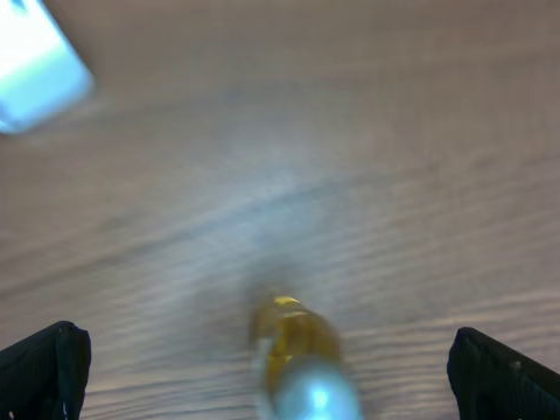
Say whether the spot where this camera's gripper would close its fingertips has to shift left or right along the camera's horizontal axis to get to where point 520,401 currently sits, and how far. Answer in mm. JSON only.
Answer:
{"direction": "right", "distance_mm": 50}

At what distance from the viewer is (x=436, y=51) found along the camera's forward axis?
0.348 meters

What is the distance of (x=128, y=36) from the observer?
331 millimetres

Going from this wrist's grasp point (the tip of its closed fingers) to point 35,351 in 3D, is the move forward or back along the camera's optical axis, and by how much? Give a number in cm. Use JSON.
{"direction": "back", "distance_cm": 1.9}

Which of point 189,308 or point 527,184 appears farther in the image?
point 527,184

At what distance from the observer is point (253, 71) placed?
1.089ft

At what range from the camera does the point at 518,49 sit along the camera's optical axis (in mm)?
353

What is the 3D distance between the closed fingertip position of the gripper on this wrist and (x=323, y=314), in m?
0.213

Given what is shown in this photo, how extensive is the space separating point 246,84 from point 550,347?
328 millimetres

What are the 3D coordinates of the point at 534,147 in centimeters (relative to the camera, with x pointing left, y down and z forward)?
(-22.2, -5.4, 33.7)

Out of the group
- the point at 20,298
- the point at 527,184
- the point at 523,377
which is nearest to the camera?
the point at 523,377

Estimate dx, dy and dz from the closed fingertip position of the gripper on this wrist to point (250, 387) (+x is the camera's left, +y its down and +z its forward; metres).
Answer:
(0.018, 0.101, 0.190)

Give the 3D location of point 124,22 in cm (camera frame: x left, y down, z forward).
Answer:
(14.0, -16.8, 33.3)

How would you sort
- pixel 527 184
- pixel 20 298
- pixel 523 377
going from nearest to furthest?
pixel 523 377, pixel 20 298, pixel 527 184

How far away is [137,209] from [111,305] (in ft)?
0.254

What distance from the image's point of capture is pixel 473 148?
33.2 cm

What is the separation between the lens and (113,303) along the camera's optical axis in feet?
0.949

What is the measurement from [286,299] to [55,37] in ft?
0.844

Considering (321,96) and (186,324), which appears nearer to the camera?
(186,324)

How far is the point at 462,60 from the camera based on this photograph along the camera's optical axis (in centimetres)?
34.8

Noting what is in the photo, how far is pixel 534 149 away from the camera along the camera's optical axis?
33.6cm

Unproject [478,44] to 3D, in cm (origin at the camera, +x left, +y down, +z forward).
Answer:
(-18.2, -15.1, 35.2)

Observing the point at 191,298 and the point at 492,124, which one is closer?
the point at 191,298

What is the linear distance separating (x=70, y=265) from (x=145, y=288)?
0.062 metres

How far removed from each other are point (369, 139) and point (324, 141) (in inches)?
1.51

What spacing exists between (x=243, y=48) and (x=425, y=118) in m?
0.172

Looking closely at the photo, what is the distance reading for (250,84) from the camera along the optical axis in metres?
0.330
